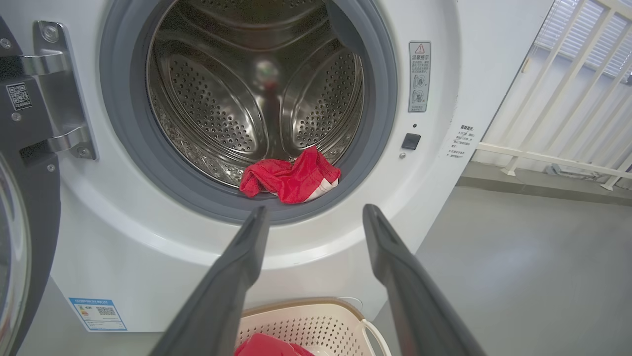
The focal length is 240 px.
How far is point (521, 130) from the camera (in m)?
1.263
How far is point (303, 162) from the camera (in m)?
0.394
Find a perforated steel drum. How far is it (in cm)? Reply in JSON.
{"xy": [255, 72], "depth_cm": 56.5}
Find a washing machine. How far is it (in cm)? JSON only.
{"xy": [168, 90], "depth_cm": 52.4}
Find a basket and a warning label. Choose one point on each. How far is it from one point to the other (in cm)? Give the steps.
Basket: at (321, 324), depth ≈ 45.8 cm
Warning label: at (420, 47), depth ≈ 26.1 cm
Offset in the image plane ≈ 44.4 cm
Depth offset = 45.8 - 26.1 = 19.7 cm
Distance = sqrt(offset in the image plane^2 + depth offset^2) = sqrt(44.4^2 + 19.7^2) = 48.6 cm
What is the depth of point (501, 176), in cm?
131.8
